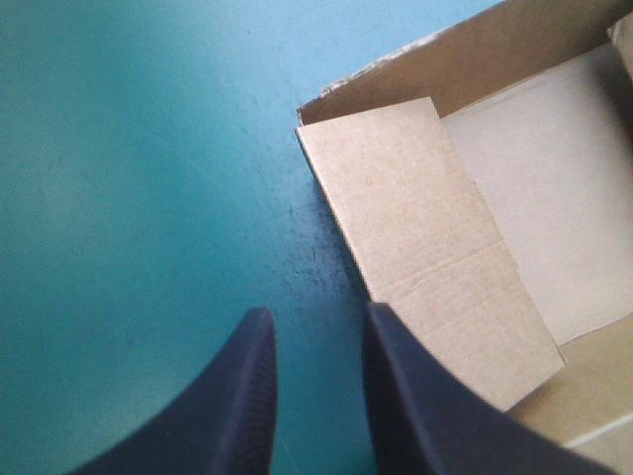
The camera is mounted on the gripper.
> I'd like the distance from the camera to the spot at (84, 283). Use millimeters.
372mm.
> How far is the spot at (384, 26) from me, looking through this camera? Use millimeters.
384mm.
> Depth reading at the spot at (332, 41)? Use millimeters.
386mm.
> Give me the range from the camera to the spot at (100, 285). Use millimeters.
371mm.
